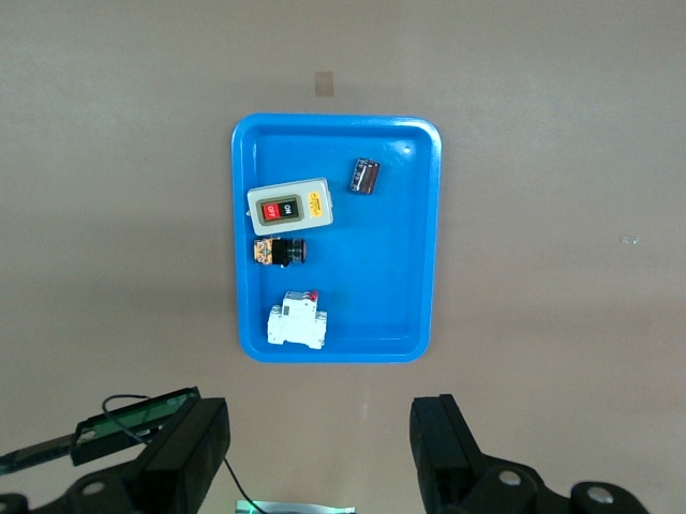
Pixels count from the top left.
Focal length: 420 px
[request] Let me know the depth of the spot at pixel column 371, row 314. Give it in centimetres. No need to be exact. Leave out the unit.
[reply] 60
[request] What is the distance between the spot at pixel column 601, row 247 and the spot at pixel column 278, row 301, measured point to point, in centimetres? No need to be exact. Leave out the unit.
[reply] 47
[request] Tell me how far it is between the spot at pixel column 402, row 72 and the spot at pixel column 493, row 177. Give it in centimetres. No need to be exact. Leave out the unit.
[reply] 18
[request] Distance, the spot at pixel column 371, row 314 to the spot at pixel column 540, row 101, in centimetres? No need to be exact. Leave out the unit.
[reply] 36
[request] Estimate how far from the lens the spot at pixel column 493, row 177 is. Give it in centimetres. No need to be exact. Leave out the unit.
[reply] 56
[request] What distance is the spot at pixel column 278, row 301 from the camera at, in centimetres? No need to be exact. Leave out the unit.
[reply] 59
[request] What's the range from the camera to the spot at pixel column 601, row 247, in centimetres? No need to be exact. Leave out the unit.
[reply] 59
